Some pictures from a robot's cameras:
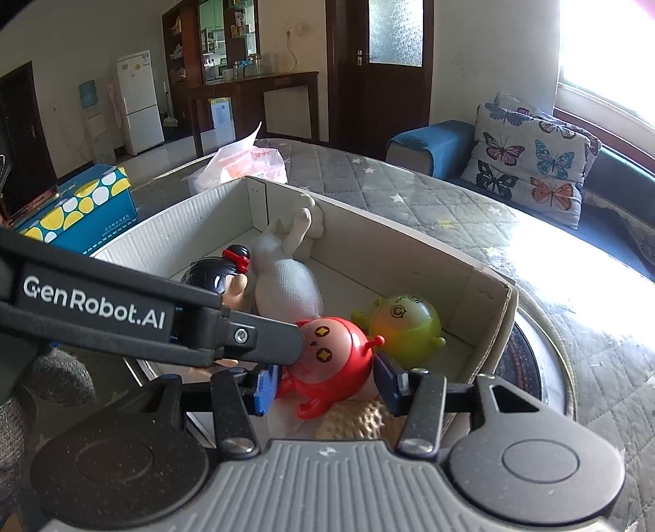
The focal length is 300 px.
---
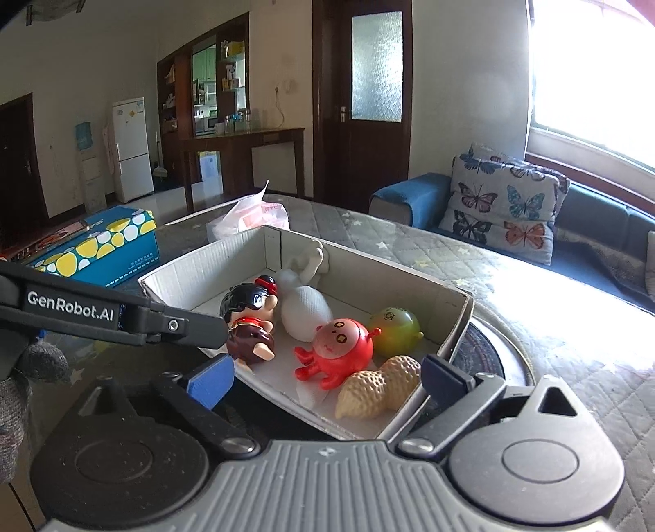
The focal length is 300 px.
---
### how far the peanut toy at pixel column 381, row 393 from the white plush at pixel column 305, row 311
11.1 cm

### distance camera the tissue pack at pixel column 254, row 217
47.9 cm

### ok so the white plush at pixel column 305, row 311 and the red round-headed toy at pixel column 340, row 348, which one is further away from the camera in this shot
The white plush

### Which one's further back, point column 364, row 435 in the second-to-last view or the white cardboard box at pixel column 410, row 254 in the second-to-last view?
The white cardboard box at pixel column 410, row 254 in the second-to-last view

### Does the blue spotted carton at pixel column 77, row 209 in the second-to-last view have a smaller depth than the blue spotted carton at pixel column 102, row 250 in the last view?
Yes

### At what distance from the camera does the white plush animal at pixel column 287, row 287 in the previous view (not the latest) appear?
20.8 cm

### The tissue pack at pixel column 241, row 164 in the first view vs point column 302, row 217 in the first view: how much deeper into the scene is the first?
16.0 cm

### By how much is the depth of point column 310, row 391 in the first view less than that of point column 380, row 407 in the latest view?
5.3 cm

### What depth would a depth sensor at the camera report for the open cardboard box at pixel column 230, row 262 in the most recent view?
37.5 cm

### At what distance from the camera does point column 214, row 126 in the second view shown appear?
229.6 cm

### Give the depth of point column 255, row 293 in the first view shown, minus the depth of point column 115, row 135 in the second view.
-271.9 cm

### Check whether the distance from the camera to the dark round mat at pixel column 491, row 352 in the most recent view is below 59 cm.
Yes

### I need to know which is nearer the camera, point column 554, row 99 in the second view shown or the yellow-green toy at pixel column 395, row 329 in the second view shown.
The yellow-green toy at pixel column 395, row 329 in the second view shown

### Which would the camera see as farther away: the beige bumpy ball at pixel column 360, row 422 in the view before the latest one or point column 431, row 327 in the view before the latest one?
Point column 431, row 327 in the view before the latest one

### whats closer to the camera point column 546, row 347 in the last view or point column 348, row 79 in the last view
Point column 546, row 347 in the last view

